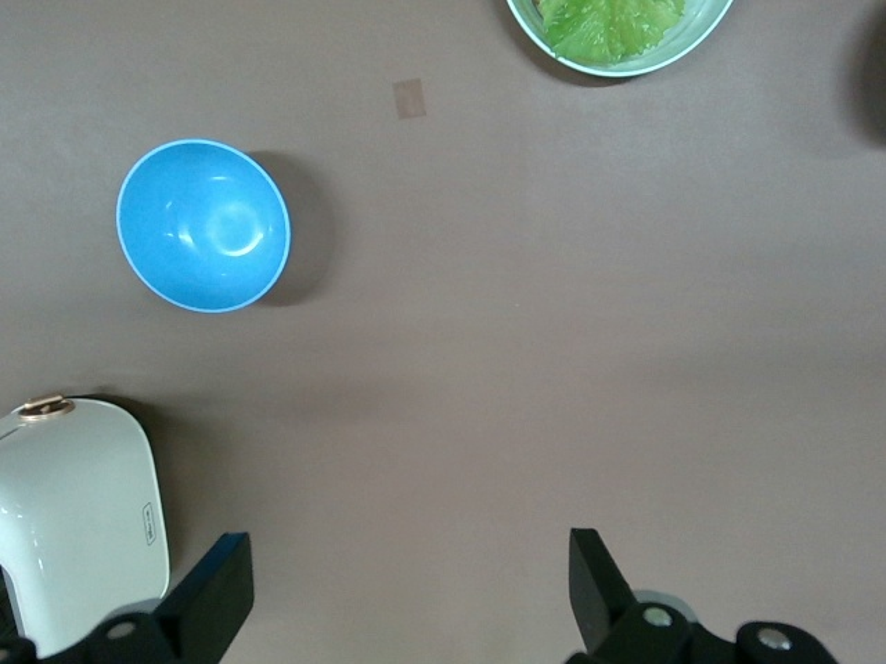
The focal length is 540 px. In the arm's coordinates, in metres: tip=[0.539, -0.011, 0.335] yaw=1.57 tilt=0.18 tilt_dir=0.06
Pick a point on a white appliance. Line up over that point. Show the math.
White appliance: at (85, 552)
Going straight down, the gripper lands at: (430, 307)
Offset right in the picture ~ -0.273 m
Offset up in the picture ~ -0.162 m
Picture right, in the arm's axes = (cos(yaw), sin(yaw)) = (cos(1.57), sin(1.57)) = (0.001, 1.000)
Picture up, in the arm's axes = (-sin(yaw), cos(yaw)) = (-1.000, 0.001)
Move = offset right * picture right + offset up * picture up = -0.273 * (0.001, 1.000) + (-0.162) * (-1.000, 0.001) = (0.162, -0.273) m
New position = tip + move = (0.539, -0.011) + (0.162, -0.273) = (0.701, -0.284) m
Length of the move = sqrt(0.162**2 + (-0.273)**2) = 0.317 m
Lined up already (within 0.02 m)? 0.317 >= 0.02, so no
